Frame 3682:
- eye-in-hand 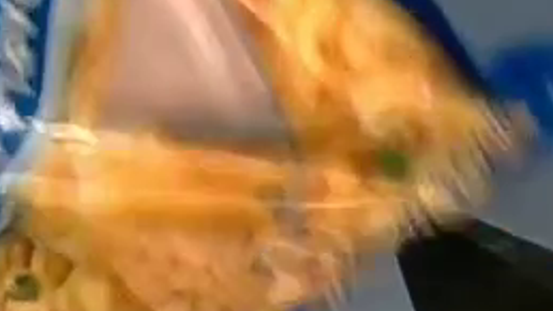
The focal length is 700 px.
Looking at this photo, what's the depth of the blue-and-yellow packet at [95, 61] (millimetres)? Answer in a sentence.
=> The camera is 91 millimeters from the blue-and-yellow packet at [95, 61].
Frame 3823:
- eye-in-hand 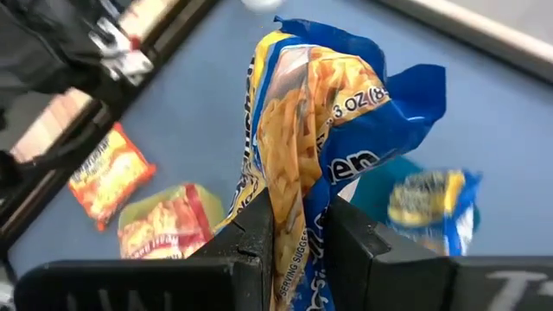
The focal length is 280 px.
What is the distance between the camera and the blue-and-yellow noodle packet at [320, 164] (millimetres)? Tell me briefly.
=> Depth: 84 millimeters.
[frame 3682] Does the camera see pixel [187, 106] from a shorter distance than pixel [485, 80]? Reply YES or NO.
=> YES
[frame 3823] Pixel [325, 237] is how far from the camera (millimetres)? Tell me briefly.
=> About 87 millimeters from the camera.
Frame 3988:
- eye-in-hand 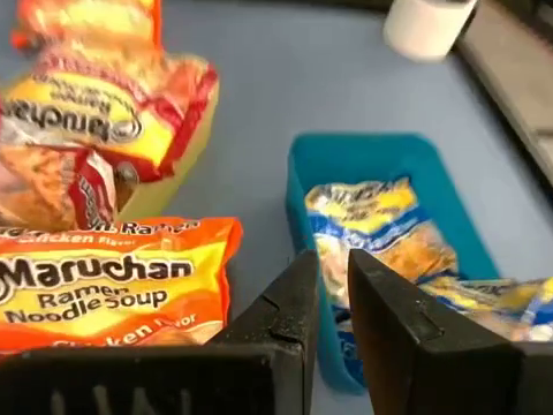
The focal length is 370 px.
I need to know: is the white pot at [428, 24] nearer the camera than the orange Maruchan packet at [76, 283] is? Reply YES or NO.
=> NO
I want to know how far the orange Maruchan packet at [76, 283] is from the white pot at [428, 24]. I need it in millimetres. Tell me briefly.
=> roughly 479 millimeters
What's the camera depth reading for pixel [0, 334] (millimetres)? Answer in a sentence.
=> Its depth is about 169 millimeters.
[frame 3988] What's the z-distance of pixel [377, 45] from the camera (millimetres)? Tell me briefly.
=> 496 millimeters, roughly.
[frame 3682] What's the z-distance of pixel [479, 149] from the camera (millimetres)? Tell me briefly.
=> Roughly 101 millimeters from the viewpoint.
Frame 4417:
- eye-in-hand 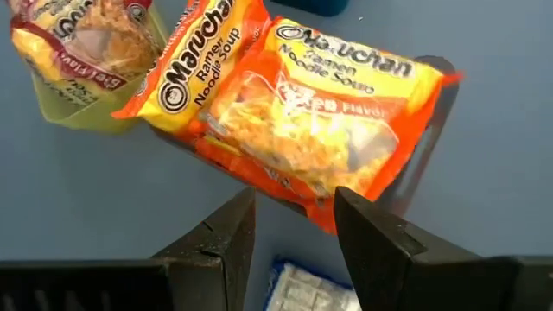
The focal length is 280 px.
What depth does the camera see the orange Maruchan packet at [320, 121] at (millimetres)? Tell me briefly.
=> Estimated at 152 millimeters.
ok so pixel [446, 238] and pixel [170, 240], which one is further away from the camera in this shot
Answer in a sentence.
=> Pixel [170, 240] lies farther out.
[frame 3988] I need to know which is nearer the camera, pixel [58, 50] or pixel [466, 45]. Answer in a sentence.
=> Pixel [58, 50] is closest.
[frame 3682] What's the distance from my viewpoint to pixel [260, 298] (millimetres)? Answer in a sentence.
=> Pixel [260, 298] sits about 102 millimeters away.
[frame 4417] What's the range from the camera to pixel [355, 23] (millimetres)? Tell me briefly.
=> 288 millimeters.
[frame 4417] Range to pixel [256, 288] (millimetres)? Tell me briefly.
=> 250 millimeters, roughly.
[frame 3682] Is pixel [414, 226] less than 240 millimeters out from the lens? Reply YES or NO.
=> YES
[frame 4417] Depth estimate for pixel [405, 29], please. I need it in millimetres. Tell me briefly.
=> Maybe 278 millimeters.
